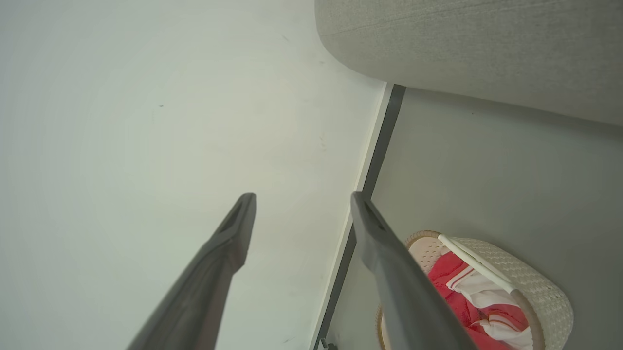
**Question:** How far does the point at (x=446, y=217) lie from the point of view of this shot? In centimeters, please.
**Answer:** Estimated at 49.9 cm.

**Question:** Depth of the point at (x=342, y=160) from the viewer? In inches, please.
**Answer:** 26.5 in.

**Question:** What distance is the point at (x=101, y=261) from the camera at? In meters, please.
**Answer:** Around 0.565 m.

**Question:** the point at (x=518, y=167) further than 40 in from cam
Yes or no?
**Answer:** No.

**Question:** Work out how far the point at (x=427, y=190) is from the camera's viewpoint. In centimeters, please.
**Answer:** Maybe 55.2 cm.

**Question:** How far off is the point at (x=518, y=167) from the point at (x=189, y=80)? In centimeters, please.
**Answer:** Just about 62.0 cm.

